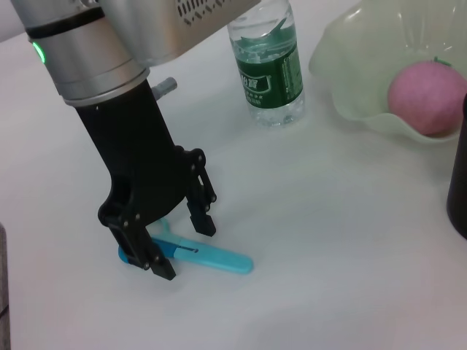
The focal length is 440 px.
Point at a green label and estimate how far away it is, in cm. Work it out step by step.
Location: (273, 84)
Edges: (243, 87), (301, 72)
Size in pixels = sqrt((301 - 243)^2 + (87 - 72)^2) = 60 px
True size: about 5.6 cm
Distance from the camera = focal length * true size / size in pixels = 440 * 5.6 / 60 = 41.1 cm
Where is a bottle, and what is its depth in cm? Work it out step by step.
Location: (263, 36)
Edges: (240, 69), (298, 57)
Size in pixels = sqrt((298 - 240)^2 + (69 - 57)^2) = 59 px
True size: about 5.5 cm
Distance from the camera = focal length * true size / size in pixels = 440 * 5.5 / 59 = 41.0 cm
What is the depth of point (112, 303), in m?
0.36
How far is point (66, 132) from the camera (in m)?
0.53
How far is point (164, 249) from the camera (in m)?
0.38
